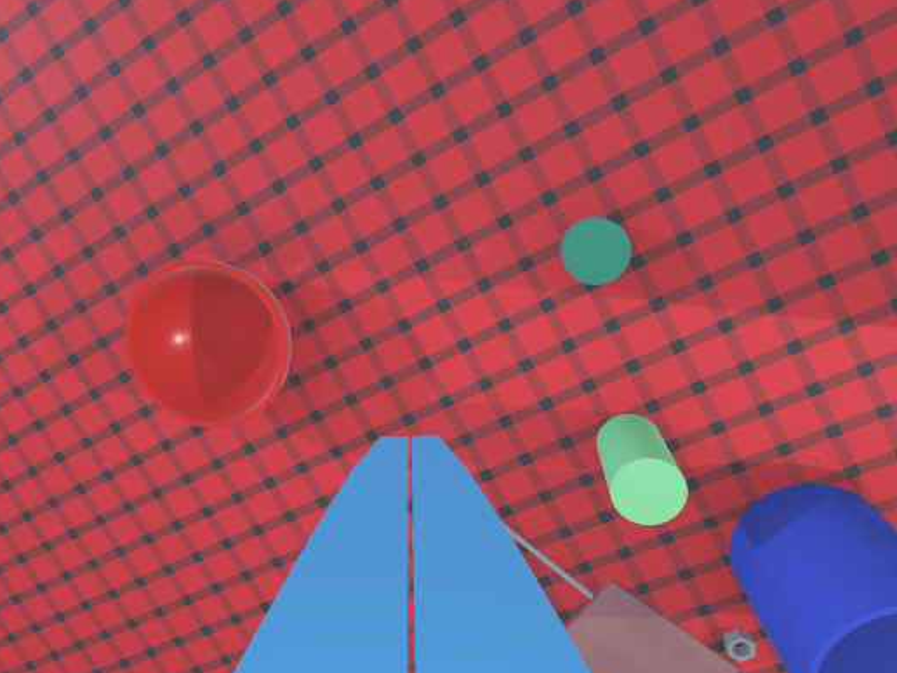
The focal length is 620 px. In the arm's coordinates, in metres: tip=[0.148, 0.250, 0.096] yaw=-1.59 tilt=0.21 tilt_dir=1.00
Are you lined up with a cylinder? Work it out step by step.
Cylinder: at (640, 470)
Where the gripper would land: (468, 312)
Offset right in the picture ≈ 0.077 m
Offset up in the picture ≈ -0.055 m
Picture right, in the arm's axes = (cos(yaw), sin(yaw)) = (cos(-1.59), sin(-1.59)) = (-0.019, -1.000)
Picture up, in the arm's axes = (-sin(yaw), cos(yaw)) = (1.000, -0.019)
Move = offset right × picture right + offset up × picture up = 0.077 × (-0.019, -1.000) + (-0.055) × (1.000, -0.019) = (-0.056, -0.076) m
Target = tip + move = (0.148, 0.250) + (-0.056, -0.076) = (0.092, 0.174) m
Length of the move = √((-0.056)² + (-0.076)²) = 0.094 m
Lined up (within 0.02 m)? 0.094 ≥ 0.02, so no
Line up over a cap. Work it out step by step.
Cap: at (595, 251)
Where the gripper would land: (468, 312)
Offset right in the picture ≈ 0.058 m
Offset up in the picture ≈ 0.033 m
Picture right, in the arm's axes = (cos(yaw), sin(yaw)) = (cos(-1.59), sin(-1.59)) = (-0.019, -1.000)
Picture up, in the arm's axes = (-sin(yaw), cos(yaw)) = (1.000, -0.019)
Move = offset right × picture right + offset up × picture up = 0.058 × (-0.019, -1.000) + 0.033 × (1.000, -0.019) = (0.032, -0.059) m
Target = tip + move = (0.148, 0.250) + (0.032, -0.059) = (0.180, 0.191) m
Length of the move = √(0.032² + (-0.059)²) = 0.067 m
Lined up to begin with (within 0.02 m)? 0.067 ≥ 0.02, so no
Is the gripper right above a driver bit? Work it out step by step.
Driver bit: at (548, 562)
Where the gripper would land: (468, 312)
Offset right in the picture ≈ 0.045 m
Offset up in the picture ≈ -0.134 m
Picture right, in the arm's axes = (cos(yaw), sin(yaw)) = (cos(-1.59), sin(-1.59)) = (-0.019, -1.000)
Picture up, in the arm's axes = (-sin(yaw), cos(yaw)) = (1.000, -0.019)
Move = offset right × picture right + offset up × picture up = 0.045 × (-0.019, -1.000) + (-0.134) × (1.000, -0.019) = (-0.135, -0.042) m
Target = tip + move = (0.148, 0.250) + (-0.135, -0.042) = (0.013, 0.208) m
Length of the move = √((-0.135)² + (-0.042)²) = 0.141 m
Lined up (within 0.02 m)? 0.141 ≥ 0.02, so no
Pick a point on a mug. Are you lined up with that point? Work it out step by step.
Mug: at (894, 663)
Where the gripper would land: (468, 312)
Offset right in the picture ≈ 0.191 m
Offset up in the picture ≈ -0.142 m
Picture right, in the arm's axes = (cos(yaw), sin(yaw)) = (cos(-1.59), sin(-1.59)) = (-0.019, -1.000)
Picture up, in the arm's axes = (-sin(yaw), cos(yaw)) = (1.000, -0.019)
Move = offset right × picture right + offset up × picture up = 0.191 × (-0.019, -1.000) + (-0.142) × (1.000, -0.019) = (-0.146, -0.188) m
Target = tip + move = (0.148, 0.250) + (-0.146, -0.188) = (0.002, 0.062) m
Length of the move = √((-0.146)² + (-0.188)²) = 0.238 m
Lined up (within 0.02 m)? 0.238 ≥ 0.02, so no
